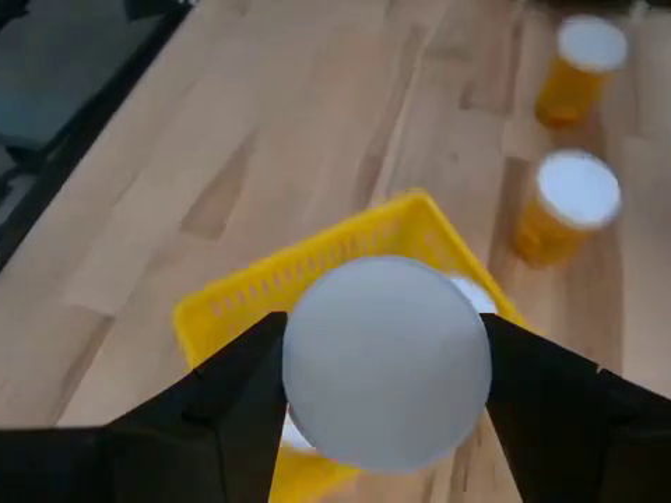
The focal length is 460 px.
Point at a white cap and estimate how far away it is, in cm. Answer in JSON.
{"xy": [579, 189], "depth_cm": 25.2}
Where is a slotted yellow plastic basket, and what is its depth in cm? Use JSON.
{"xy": [404, 228], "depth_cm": 27.0}
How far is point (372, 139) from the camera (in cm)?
35.7
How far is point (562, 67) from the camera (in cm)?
32.0
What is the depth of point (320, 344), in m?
0.094
